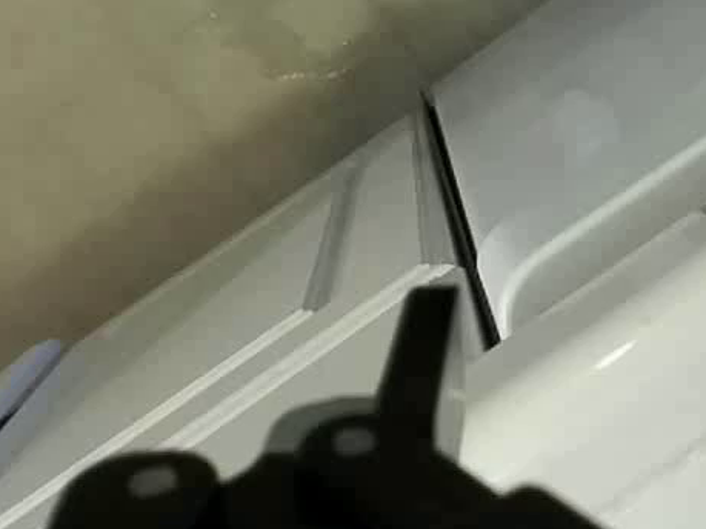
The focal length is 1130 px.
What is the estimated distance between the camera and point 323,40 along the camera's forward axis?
3.999 feet

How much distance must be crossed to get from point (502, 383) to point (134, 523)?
216mm

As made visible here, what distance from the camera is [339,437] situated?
0.118 meters

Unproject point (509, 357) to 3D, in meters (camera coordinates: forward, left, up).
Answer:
(0.322, -0.045, -0.027)

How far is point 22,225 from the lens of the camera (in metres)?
1.290

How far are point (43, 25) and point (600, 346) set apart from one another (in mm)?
1040

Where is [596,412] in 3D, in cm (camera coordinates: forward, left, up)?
(30.1, -6.5, -4.0)

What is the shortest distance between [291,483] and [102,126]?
3.868 ft

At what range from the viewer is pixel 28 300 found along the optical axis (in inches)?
51.67

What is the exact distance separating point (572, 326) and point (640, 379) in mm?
25

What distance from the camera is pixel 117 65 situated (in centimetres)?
123.9

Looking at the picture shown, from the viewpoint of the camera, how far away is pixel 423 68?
121.9 centimetres

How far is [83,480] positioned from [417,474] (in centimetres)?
3.2

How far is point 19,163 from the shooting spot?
1.272m

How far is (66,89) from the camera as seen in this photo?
1.249m

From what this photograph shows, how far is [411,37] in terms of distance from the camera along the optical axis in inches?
47.69

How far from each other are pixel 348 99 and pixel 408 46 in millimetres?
86

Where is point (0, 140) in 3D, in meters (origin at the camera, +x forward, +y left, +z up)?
(1.266, 0.362, 0.133)
